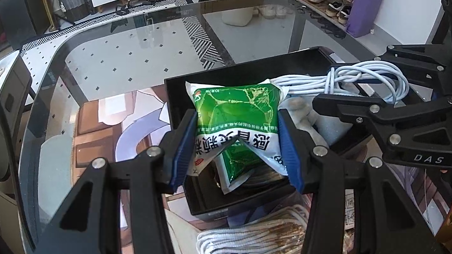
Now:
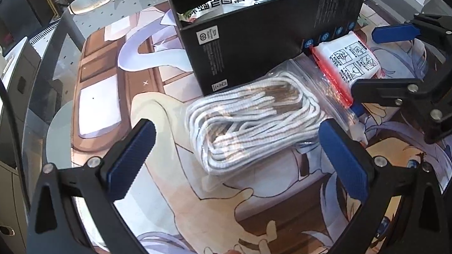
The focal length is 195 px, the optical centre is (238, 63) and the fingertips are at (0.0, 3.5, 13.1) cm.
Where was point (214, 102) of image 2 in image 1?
[223, 239]
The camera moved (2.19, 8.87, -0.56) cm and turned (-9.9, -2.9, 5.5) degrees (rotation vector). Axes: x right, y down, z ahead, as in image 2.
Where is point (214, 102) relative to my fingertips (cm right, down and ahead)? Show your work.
Match in image 1: (223, 239)
Lens distortion: too large to triangulate
Depth by eye ≈ 13.1 cm
Right of the camera = (x - centre x) × depth / focal length = (214 - 238) × 13.1 / 195 = -1.6 cm
Down from the camera = (y - centre y) × depth / focal length = (102 - 63) × 13.1 / 195 = 2.6 cm
From the fingertips = (right, down, depth) - fingertips = (-1.6, 2.6, 13.1) - (0.0, 3.5, 13.1) = (-1.6, -0.9, 0.0) cm
If I closed now, would that point be between the fingertips? yes
